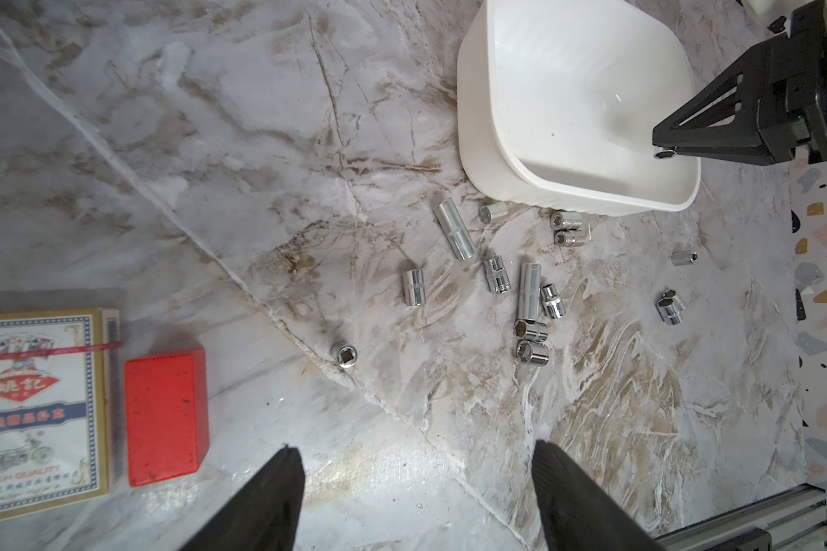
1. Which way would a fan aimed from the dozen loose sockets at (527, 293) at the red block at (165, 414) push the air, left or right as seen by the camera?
Left
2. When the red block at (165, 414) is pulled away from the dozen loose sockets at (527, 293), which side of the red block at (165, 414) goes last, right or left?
Right
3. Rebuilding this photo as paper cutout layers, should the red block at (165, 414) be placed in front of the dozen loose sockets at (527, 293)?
Yes
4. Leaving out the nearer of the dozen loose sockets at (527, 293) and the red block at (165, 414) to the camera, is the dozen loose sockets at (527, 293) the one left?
Yes
